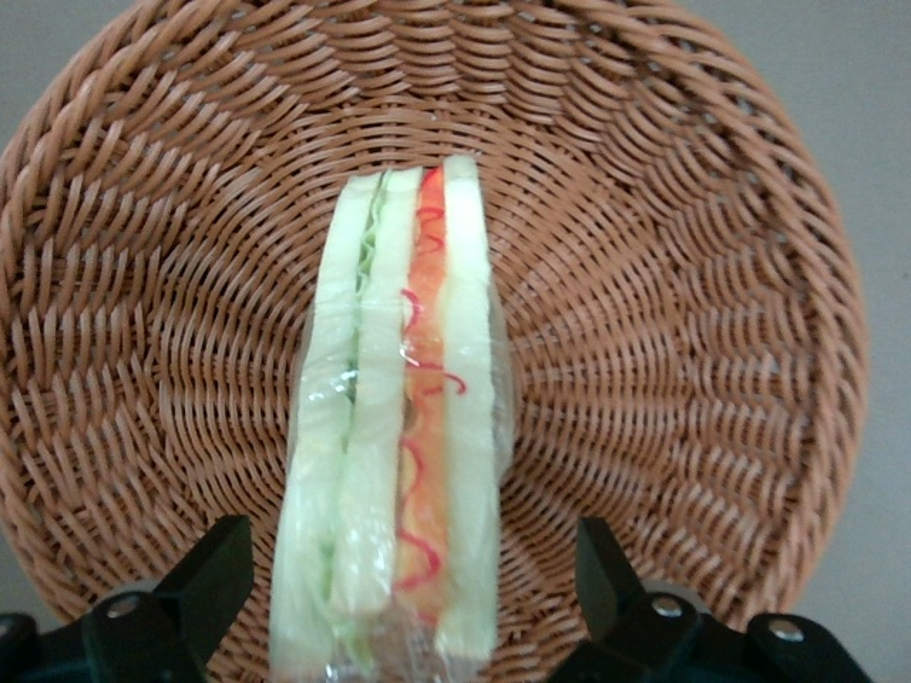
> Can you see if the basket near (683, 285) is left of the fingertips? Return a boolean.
false
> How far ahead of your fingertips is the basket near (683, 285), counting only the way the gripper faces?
6.0 cm
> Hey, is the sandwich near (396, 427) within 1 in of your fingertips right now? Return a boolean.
false
